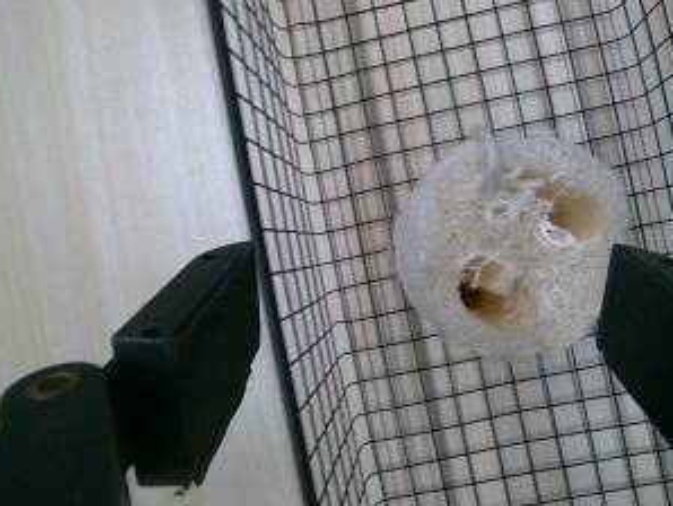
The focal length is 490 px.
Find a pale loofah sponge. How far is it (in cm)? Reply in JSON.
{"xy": [513, 220], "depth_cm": 12.6}
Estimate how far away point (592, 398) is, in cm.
20.5
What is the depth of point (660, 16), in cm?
20.3
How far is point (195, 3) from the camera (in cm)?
22.2
